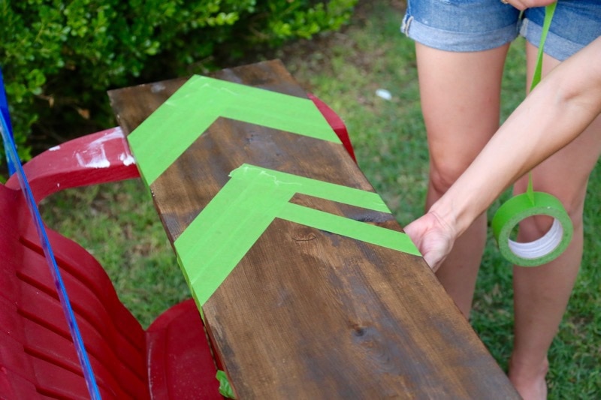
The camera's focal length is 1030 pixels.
Input: So how far away from us is the white plastic tape core in this picture, in m? No need to be exact.
Output: 1.5
